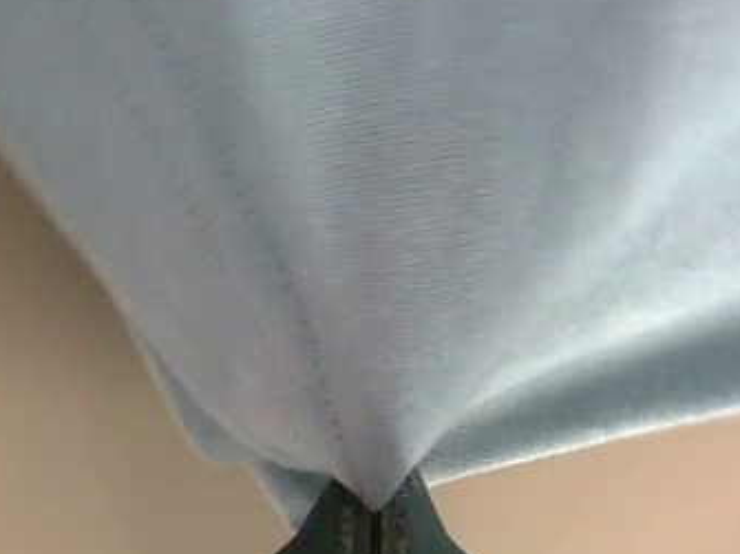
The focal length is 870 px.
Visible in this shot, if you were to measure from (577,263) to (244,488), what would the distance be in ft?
0.292

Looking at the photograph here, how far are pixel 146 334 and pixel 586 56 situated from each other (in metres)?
0.082

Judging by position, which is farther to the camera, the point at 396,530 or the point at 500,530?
the point at 500,530

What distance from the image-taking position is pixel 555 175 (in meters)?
0.125

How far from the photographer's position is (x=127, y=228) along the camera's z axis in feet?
0.431

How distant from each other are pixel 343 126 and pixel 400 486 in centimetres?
5.3

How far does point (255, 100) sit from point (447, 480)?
88 mm

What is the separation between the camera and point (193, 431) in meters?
0.161

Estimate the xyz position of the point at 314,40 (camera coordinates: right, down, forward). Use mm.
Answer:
(-7, -29, 111)

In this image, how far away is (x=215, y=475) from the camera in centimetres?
17.8

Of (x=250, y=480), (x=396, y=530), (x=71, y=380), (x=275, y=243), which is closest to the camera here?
(x=396, y=530)

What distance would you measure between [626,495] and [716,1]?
11.7cm

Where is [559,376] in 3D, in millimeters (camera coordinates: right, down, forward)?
(34, 18, 153)

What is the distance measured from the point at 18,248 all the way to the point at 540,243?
8.0cm

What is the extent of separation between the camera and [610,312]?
5.67 inches

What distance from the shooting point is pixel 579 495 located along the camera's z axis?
0.190m

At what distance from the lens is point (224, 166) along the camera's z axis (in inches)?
4.83

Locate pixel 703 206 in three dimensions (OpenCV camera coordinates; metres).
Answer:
(0.050, -0.010, 0.131)

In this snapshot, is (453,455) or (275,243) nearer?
(275,243)

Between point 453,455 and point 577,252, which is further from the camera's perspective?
point 453,455

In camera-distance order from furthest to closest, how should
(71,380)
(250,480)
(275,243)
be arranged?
(250,480) > (71,380) > (275,243)

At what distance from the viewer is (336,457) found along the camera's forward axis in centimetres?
14.3

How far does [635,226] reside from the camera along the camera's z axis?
5.22 inches
